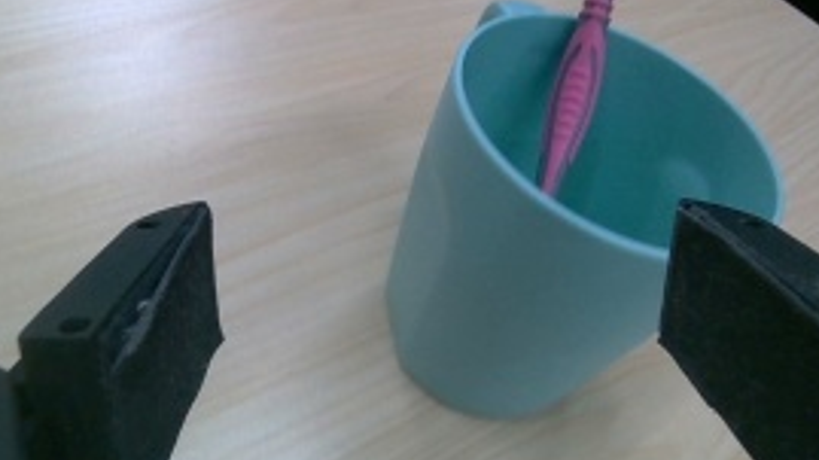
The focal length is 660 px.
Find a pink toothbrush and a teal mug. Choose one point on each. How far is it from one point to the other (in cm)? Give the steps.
Pink toothbrush: at (589, 35), depth ≈ 18.2 cm
Teal mug: at (522, 275), depth ≈ 15.0 cm
Difference in the image plane ≈ 6.8 cm
Depth difference = 18.2 - 15.0 = 3.2 cm
Total distance = √(difference in the image plane² + depth difference²) = √(6.8² + 3.2²) = 7.5 cm
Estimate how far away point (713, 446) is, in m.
0.23
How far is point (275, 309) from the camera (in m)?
0.22
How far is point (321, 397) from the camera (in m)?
0.20
